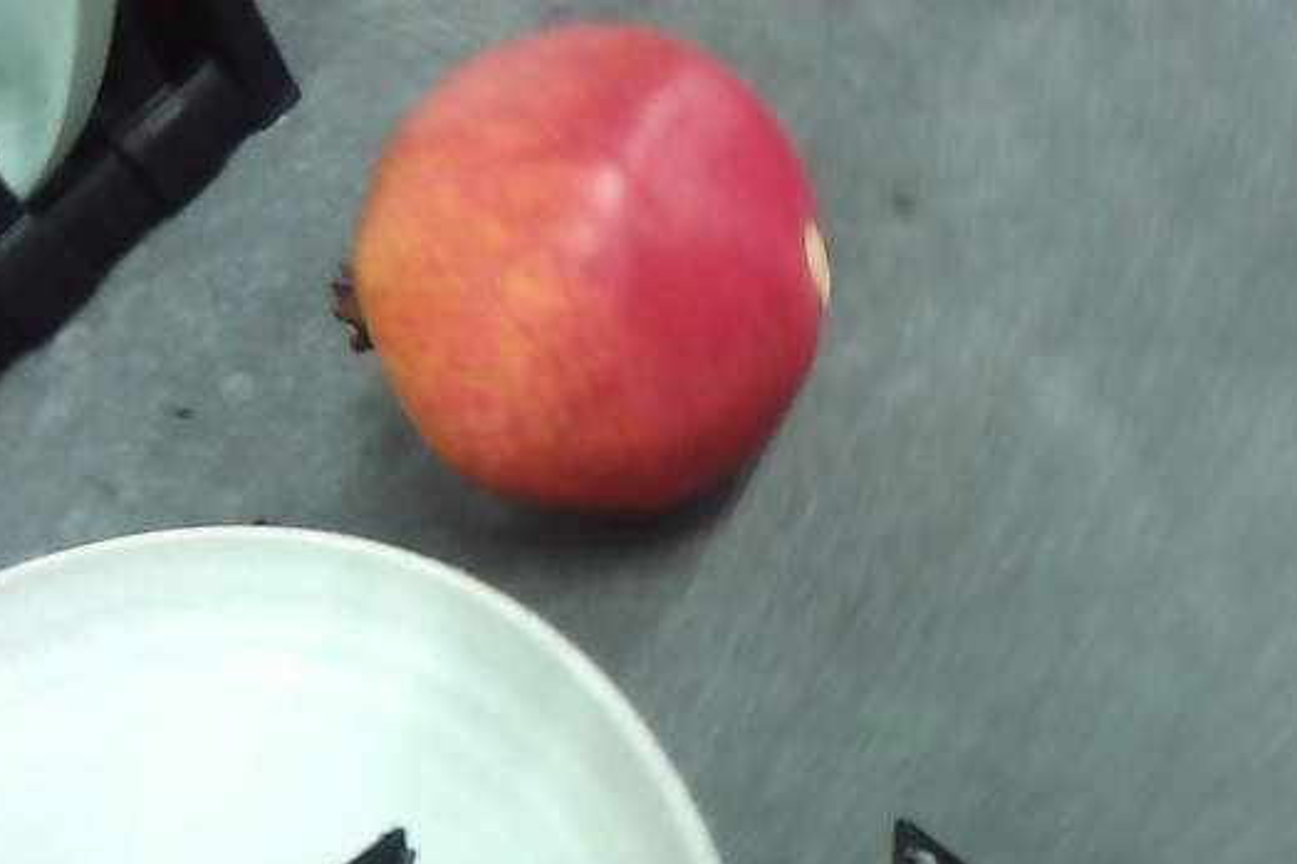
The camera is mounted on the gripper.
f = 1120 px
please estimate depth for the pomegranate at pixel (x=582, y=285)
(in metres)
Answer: 0.168 m
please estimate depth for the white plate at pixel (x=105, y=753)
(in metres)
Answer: 0.207 m
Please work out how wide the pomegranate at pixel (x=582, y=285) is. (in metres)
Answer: 0.078 m
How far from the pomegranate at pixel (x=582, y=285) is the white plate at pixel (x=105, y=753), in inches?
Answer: 4.9 in
